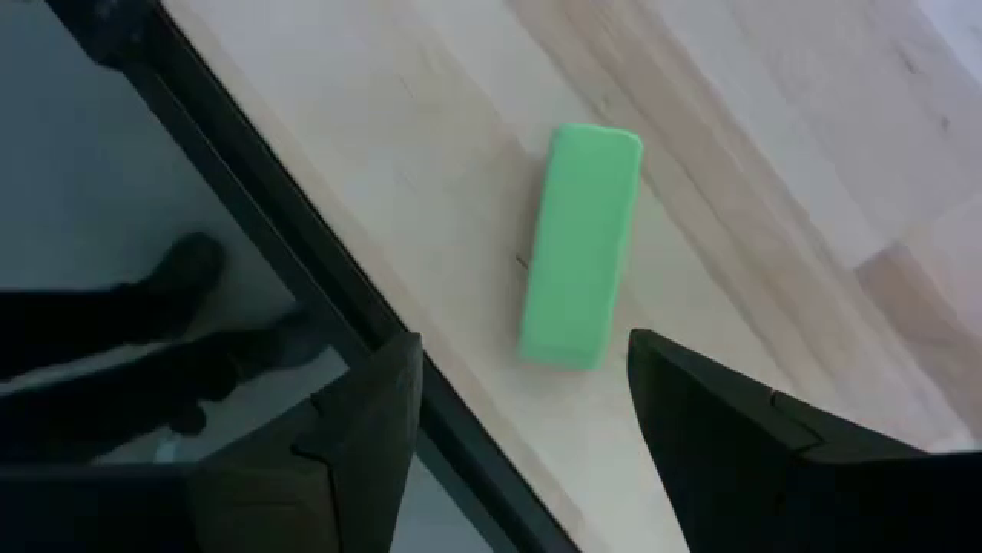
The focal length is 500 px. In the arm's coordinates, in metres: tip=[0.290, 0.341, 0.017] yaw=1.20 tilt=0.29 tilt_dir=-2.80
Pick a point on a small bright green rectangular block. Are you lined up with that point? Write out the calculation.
Small bright green rectangular block: pixel (594, 158)
Where the gripper would land: (542, 342)
Offset right in the picture ~ 0.011 m
Offset up in the picture ~ 0.044 m
Picture right, in the arm's axes = (cos(yaw), sin(yaw)) = (cos(1.20), sin(1.20)) = (0.362, 0.932)
Picture up, in the arm's axes = (-sin(yaw), cos(yaw)) = (-0.932, 0.362)
Move = offset right * picture right + offset up * picture up = 0.011 * (0.362, 0.932) + 0.044 * (-0.932, 0.362) = (-0.037, 0.026) m
Target = tip + move = (0.290, 0.341) + (-0.037, 0.026) = (0.253, 0.367) m
Length of the move = sqrt((-0.037)**2 + 0.026**2) = 0.045 m
Lined up (within 0.02 m)? 0.045 >= 0.02, so no
